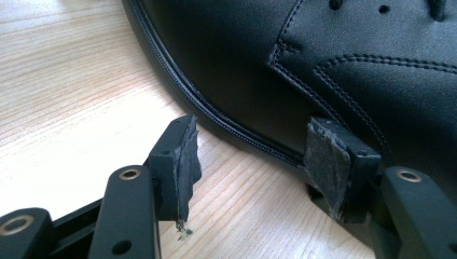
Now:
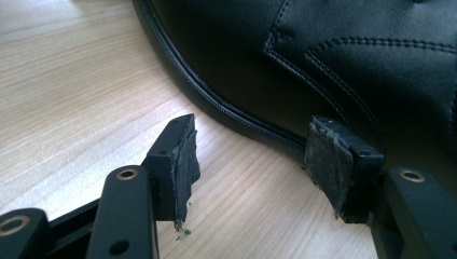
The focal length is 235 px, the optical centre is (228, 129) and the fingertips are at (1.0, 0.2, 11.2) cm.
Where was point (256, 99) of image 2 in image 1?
[256, 114]
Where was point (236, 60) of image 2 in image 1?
[236, 72]
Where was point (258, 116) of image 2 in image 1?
[256, 130]
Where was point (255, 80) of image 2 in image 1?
[257, 94]
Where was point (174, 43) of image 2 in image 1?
[167, 48]
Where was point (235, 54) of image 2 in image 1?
[235, 65]
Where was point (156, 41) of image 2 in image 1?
[148, 45]
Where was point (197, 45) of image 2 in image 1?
[193, 52]
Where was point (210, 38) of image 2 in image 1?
[208, 45]
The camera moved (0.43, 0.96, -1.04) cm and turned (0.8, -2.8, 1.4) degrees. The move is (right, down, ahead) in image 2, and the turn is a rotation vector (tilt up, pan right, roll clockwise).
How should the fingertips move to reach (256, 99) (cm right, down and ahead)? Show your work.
Same point in image 1: (256, 114)
Lens distortion: small
With the camera's turn undone = (256, 114) rotated by (-0.8, 2.8, -1.4) degrees = (267, 116)
Shift in y = 116 - 99 = 17 px
Pixels from centre = 116 - 129 = -13 px
Depth = (focal length · move down - pixels from centre · move ahead) / shift = (235 · 0.96 - (-13) · (-1.04)) / 17 = (225.6 - 13.52) / 17 = 212.08 / 17 = 12.5 cm
Right of the camera = (x - centre x) · depth / focal length = (256 - 228) · 12.5 / 235 = 1.5 cm
Down from the camera = (y - centre y) · depth / focal length = (99 - 129) · 12.5 / 235 = -1.6 cm
From the fingertips = (right, down, depth) - fingertips = (1.5, -1.6, 12.5) - (1.0, 0.2, 11.2) = (0.5, -1.8, 1.3) cm
Between the fingers? no
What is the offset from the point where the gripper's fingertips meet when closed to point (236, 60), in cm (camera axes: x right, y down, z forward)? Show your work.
Same point in image 1: (236, 72)
Lens distortion: small
With the camera's turn undone = (236, 72) rotated by (-0.8, 2.8, -1.4) degrees = (246, 75)
Shift in y = 75 - 60 = 15 px
Pixels from centre = 75 - 129 = -54 px
Depth = (focal length · move down - pixels from centre · move ahead) / shift = (235 · 0.96 - (-54) · (-1.04)) / 15 = (225.6 - 56.16) / 15 = 169.44 / 15 = 11.3 cm
Right of the camera = (x - centre x) · depth / focal length = (236 - 228) · 11.3 / 235 = 0.4 cm
Down from the camera = (y - centre y) · depth / focal length = (60 - 129) · 11.3 / 235 = -3.3 cm
From the fingertips = (right, down, depth) - fingertips = (0.4, -3.3, 11.3) - (1.0, 0.2, 11.2) = (-0.6, -3.5, 0.1) cm
Between the fingers? no
